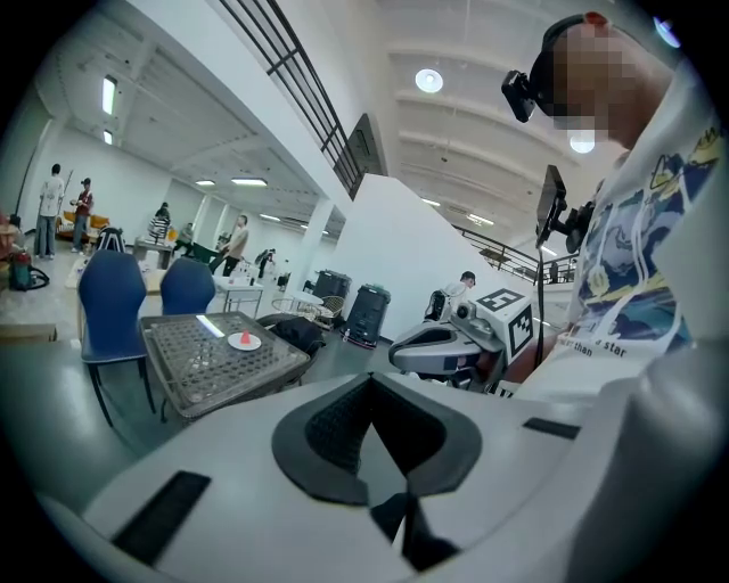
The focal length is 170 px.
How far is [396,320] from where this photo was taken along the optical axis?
142.11 inches

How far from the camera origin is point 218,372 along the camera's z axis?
48.2 cm

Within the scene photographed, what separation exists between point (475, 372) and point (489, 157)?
681.3cm

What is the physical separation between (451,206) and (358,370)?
25.513ft

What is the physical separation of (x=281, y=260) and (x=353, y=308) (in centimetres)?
483.6

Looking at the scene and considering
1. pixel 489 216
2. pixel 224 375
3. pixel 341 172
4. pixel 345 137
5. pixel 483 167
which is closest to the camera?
pixel 224 375

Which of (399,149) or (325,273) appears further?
(399,149)

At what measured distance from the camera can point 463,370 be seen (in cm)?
20.4

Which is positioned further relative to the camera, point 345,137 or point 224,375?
point 345,137

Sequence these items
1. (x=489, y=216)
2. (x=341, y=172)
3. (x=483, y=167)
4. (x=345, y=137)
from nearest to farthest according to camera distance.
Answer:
(x=345, y=137)
(x=341, y=172)
(x=483, y=167)
(x=489, y=216)

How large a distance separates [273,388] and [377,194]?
432.4 centimetres

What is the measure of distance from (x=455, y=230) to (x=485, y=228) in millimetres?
5427

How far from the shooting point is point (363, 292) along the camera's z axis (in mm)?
3114

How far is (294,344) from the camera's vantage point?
119.5 cm

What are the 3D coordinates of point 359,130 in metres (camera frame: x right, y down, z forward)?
(-0.246, -5.076, 4.356)

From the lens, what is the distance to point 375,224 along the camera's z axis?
3.842 metres

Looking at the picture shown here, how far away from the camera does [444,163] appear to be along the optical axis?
513.4 cm

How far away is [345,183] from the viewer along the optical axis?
371.0 centimetres

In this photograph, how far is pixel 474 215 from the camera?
22.023 ft

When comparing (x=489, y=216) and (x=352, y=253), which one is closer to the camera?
(x=352, y=253)

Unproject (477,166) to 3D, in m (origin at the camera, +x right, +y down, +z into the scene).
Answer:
(3.812, -4.197, 4.579)

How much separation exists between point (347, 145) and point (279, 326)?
3.812 m

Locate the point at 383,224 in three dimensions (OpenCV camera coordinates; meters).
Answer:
(0.373, -1.462, 3.803)
